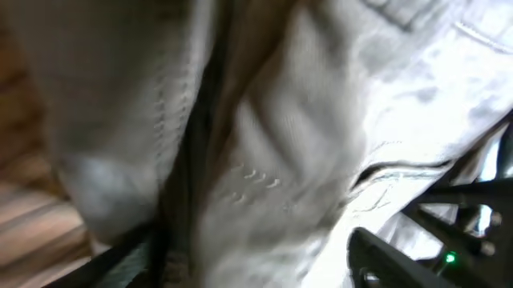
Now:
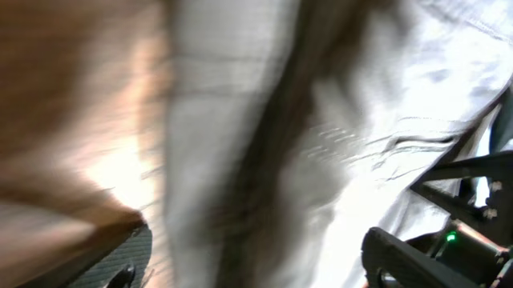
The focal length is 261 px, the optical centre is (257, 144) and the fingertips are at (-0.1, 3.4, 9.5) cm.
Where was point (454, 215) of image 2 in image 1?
[446, 245]
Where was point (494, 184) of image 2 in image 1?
[493, 214]
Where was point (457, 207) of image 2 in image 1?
[450, 236]
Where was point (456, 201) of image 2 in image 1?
[451, 229]
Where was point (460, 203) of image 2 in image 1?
[455, 232]
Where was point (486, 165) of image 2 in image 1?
[485, 192]
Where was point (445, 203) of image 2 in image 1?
[438, 231]
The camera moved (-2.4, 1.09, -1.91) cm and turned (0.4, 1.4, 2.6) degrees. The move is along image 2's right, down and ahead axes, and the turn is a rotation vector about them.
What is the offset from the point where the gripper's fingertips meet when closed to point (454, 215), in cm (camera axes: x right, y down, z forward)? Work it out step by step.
In image 1: (446, 245)
Lens distortion: small
Corrected for the turn = (446, 245) rotated by (-0.4, -1.4, -2.6) degrees = (441, 237)
Parallax in y = 237 − 215 = 22 px
Pixels from centre = 237 − 144 = 93 px
Depth = (focal length × move down − pixels from centre × move ahead) ÷ parallax = (261 × 1.09 − 93 × (-1.91)) ÷ 22 = (284.49 − (-177.63)) ÷ 22 = 462.12 ÷ 22 = 21.0 cm
Right of the camera ≈ 16.0 cm
Down from the camera ≈ 5.8 cm
From the fingertips = (right, down, depth) − fingertips = (16.0, 5.8, 21.0) − (-0.1, 3.4, 9.5) = (16.1, 2.4, 11.5) cm
If I closed now, would that point be between the fingertips? no
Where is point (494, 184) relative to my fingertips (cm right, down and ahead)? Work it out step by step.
In image 1: (493, 214)
Lens distortion: small
Corrected for the turn = (493, 214) rotated by (-0.4, -1.4, -2.6) degrees = (485, 204)
Parallax in y = 204 − 184 = 20 px
Pixels from centre = 204 − 144 = 60 px
Depth = (focal length × move down − pixels from centre × move ahead) ÷ parallax = (261 × 1.09 − 60 × (-1.91)) ÷ 20 = (284.49 − (-114.6)) ÷ 20 = 399.09 ÷ 20 = 20.0 cm
Right of the camera ≈ 18.4 cm
Down from the camera ≈ 3.1 cm
From the fingertips = (right, down, depth) − fingertips = (18.4, 3.1, 20.0) − (-0.1, 3.4, 9.5) = (18.5, -0.3, 10.5) cm
If I closed now, would that point be between the fingertips? no
